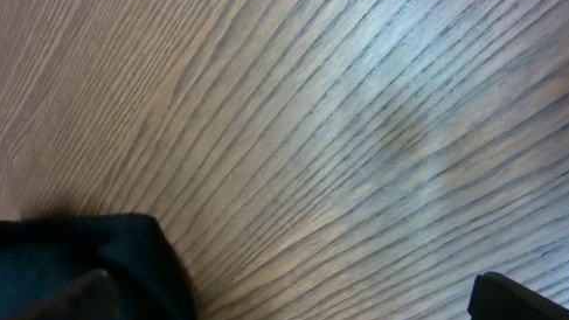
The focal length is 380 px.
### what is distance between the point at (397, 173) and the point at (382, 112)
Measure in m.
0.031 metres

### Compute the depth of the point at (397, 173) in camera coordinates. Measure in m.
0.185 metres

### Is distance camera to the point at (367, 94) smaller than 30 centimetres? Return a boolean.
True

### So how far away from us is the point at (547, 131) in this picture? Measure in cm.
15.3 centimetres

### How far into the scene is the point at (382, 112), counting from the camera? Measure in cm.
18.2 centimetres

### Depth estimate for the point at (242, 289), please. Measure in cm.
25.2 centimetres

